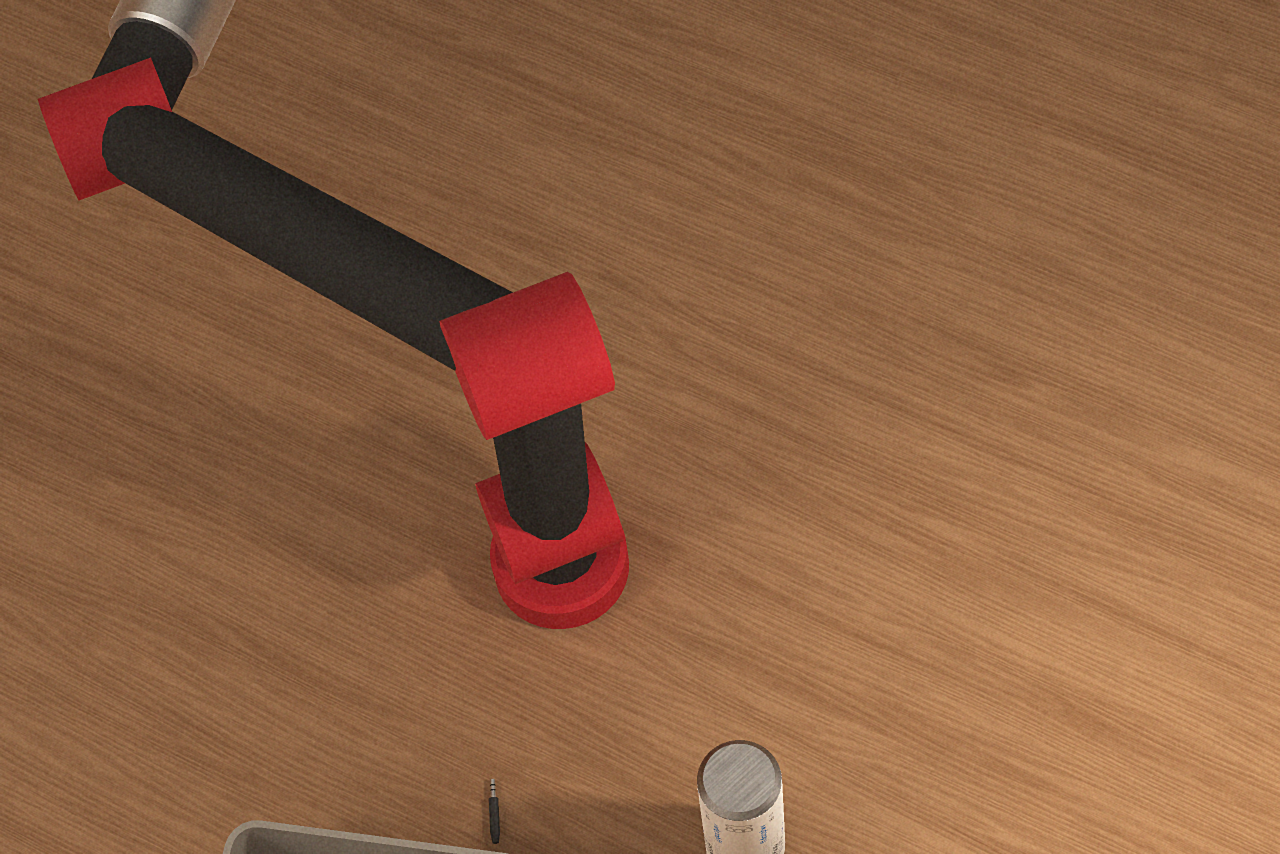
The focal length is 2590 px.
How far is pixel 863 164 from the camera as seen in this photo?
6.487 feet

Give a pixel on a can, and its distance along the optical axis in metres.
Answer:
(741, 800), 1.607 metres

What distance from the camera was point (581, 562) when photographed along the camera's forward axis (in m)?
1.778

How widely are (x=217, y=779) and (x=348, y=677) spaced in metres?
0.113

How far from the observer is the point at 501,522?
1715 mm

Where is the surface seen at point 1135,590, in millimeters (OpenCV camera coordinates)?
(344, 113, 1800)

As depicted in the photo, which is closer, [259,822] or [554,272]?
[259,822]

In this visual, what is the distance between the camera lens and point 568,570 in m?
1.776

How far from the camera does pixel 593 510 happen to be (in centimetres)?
172.3

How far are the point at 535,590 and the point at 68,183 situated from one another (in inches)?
20.88

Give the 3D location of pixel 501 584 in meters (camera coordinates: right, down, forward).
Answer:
(-0.096, 0.109, 1.798)

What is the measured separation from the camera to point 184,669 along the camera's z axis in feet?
5.971

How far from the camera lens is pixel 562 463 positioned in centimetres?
159.2

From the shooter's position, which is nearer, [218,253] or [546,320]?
[546,320]

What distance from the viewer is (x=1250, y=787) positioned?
1.729 meters

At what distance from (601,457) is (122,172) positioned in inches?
16.03

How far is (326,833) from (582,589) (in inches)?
9.88

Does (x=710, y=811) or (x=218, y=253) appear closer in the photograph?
(x=710, y=811)
